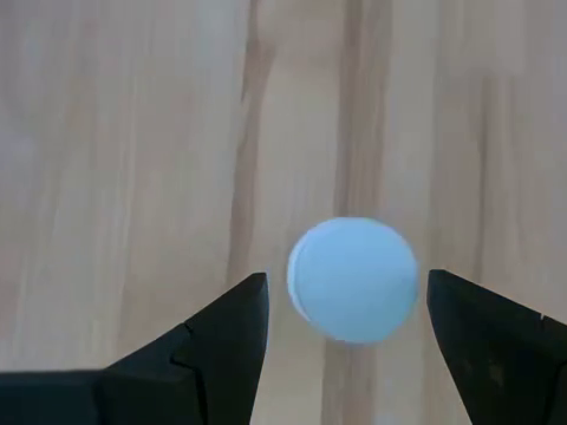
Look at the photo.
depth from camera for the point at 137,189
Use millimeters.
185 mm.
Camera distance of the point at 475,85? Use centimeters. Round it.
19 cm.
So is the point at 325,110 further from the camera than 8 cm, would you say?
Yep.
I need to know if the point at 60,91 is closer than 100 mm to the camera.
Nope.
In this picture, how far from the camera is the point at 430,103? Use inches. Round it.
7 in.
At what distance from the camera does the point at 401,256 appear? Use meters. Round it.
0.11 m.
